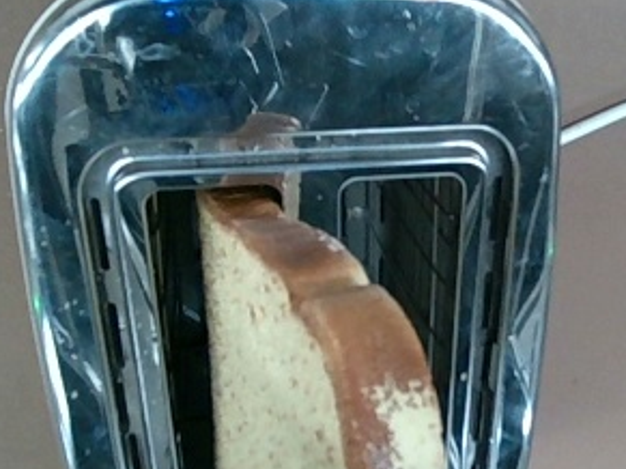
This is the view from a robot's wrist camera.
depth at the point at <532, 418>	280 millimeters
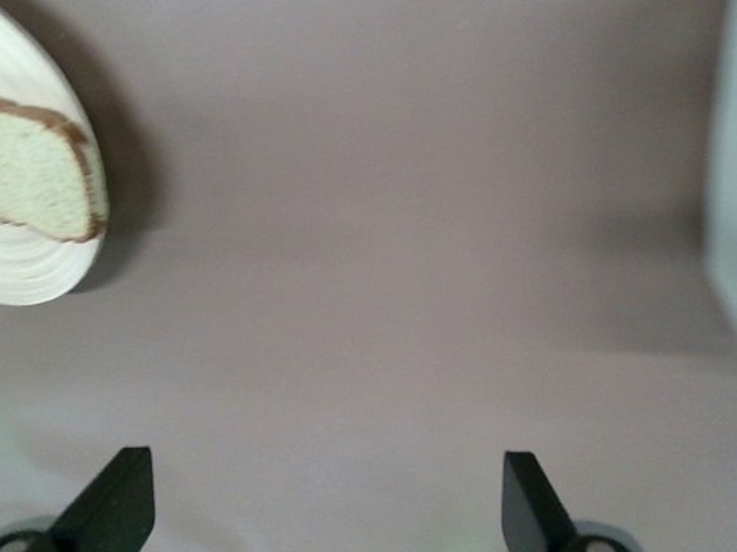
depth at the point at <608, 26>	369 millimeters
